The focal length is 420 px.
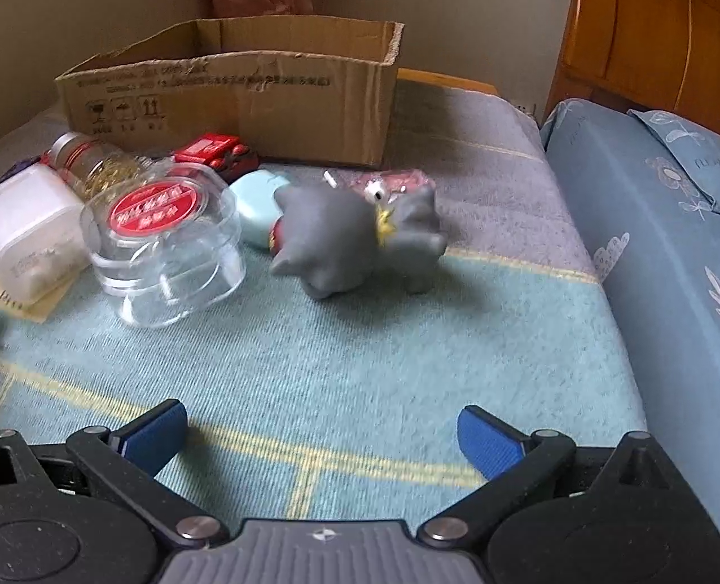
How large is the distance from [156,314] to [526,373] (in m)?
0.167

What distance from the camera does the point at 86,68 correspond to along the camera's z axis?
0.253 m

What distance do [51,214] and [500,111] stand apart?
422mm

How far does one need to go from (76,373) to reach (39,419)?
2.8 cm

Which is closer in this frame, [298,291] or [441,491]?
[441,491]

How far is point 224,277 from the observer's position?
185mm

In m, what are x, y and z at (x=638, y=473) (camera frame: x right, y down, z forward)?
(0.064, 0.040, 0.073)

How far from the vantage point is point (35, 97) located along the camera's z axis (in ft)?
1.336

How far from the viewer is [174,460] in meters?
0.132

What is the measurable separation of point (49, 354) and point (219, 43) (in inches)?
16.61

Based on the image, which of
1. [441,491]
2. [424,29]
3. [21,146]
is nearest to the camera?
[441,491]

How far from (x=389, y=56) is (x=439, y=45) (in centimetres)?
101.5

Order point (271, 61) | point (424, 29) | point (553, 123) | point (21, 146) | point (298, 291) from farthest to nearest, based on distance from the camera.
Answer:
1. point (424, 29)
2. point (553, 123)
3. point (21, 146)
4. point (271, 61)
5. point (298, 291)

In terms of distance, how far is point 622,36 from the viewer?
770mm

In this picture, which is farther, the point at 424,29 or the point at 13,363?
the point at 424,29

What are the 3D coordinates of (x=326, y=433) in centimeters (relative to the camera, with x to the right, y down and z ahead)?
(-1.2, 5.2, 14.7)

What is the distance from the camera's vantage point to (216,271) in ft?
0.590

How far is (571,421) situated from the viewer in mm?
157

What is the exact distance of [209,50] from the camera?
1.398 feet

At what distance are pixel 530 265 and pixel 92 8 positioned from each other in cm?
71.7

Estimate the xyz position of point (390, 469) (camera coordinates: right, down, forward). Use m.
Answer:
(0.011, 0.063, 0.139)

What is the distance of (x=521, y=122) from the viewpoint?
41.5 cm

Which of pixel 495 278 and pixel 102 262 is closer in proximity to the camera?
pixel 102 262
